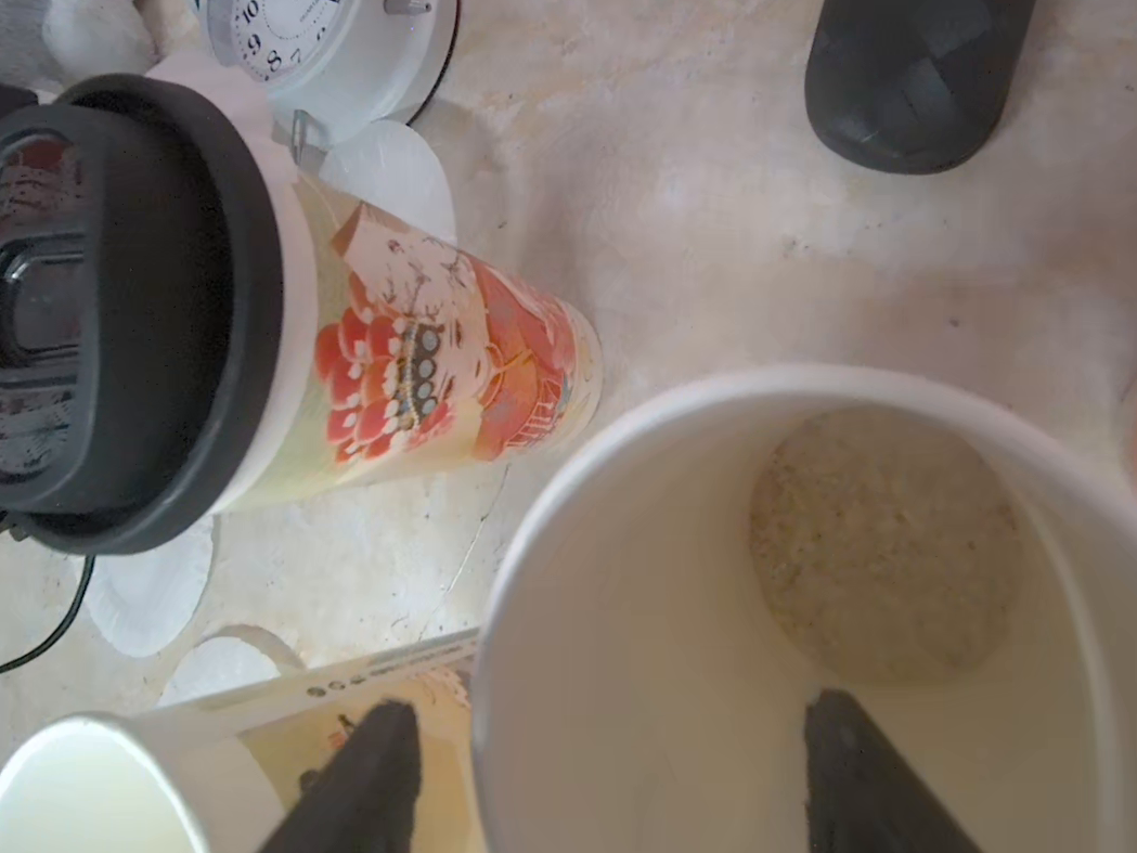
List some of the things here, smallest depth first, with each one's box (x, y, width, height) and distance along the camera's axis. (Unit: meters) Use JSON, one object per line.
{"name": "white round disc", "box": [316, 119, 141, 126], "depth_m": 0.349}
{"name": "white round disc", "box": [156, 631, 126, 76], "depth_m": 0.365}
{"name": "white round disc", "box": [85, 517, 129, 141], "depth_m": 0.399}

